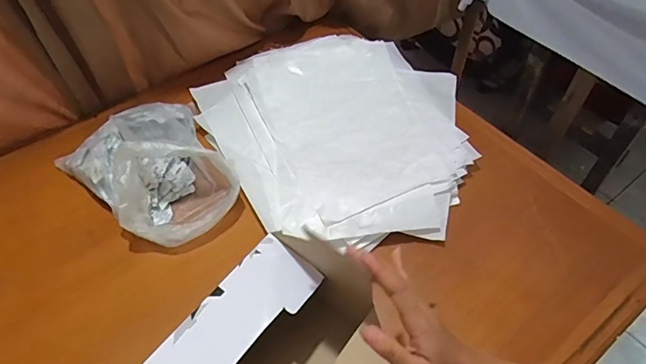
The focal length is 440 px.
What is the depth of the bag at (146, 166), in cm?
64.6
